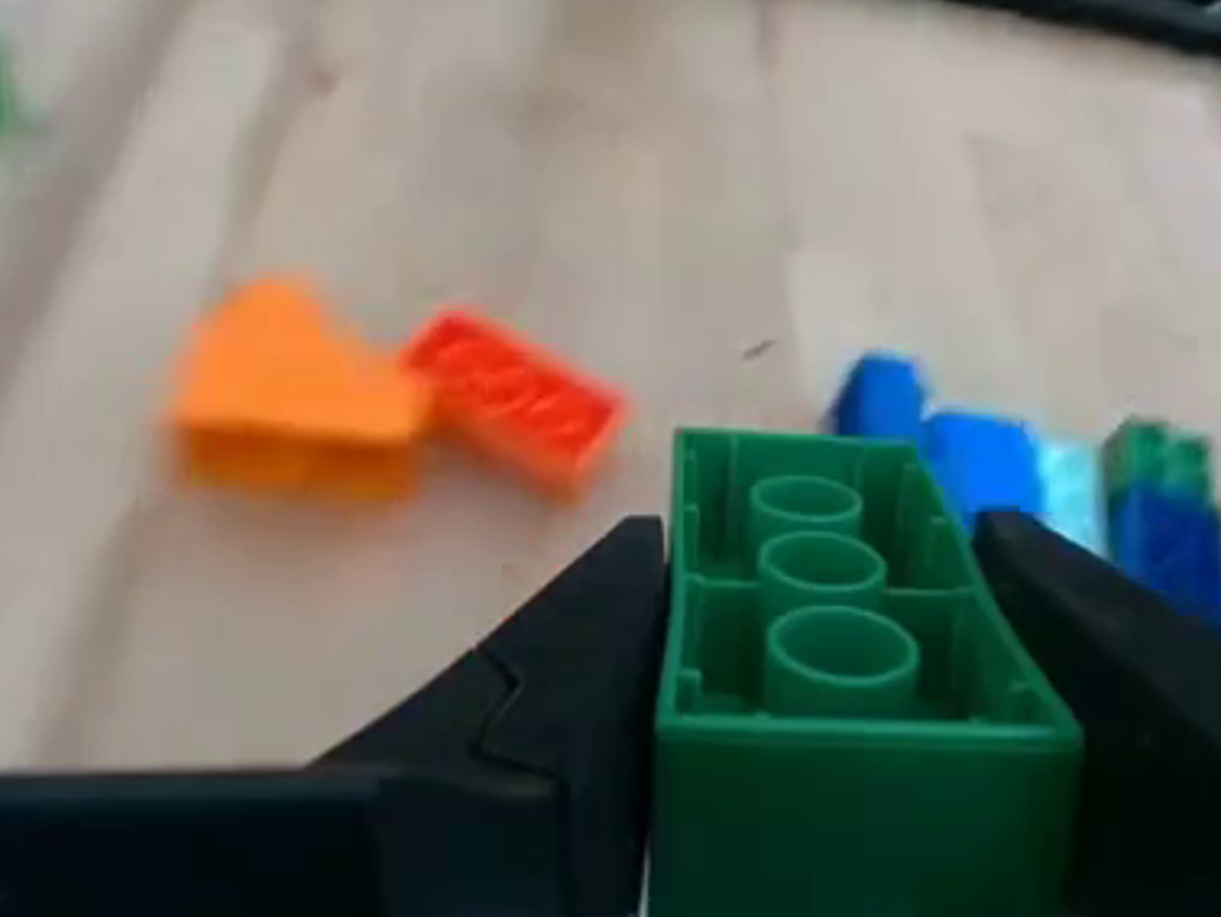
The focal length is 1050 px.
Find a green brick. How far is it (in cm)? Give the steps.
Position in the image: (863, 795)
Edge pixels: (662, 684), (1063, 704)
Apparent span = √((1063 − 662)² + (704 − 684)²) = 401 px
Physical span ≈ 3.0 cm
Distance from the camera = focal length × physical span / apparent span = 1050 × 3.0 / 401 = 7.9 cm
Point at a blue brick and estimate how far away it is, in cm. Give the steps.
Position in the image: (879, 413)
Edge pixels: (839, 392), (923, 400)
Apparent span = √((923 − 839)² + (400 − 392)²) = 84 px
Physical span ≈ 2.6 cm
Distance from the camera = focal length × physical span / apparent span = 1050 × 2.6 / 84 = 32.5 cm
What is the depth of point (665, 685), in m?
0.077
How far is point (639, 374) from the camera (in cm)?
34.9
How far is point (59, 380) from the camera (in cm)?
29.4
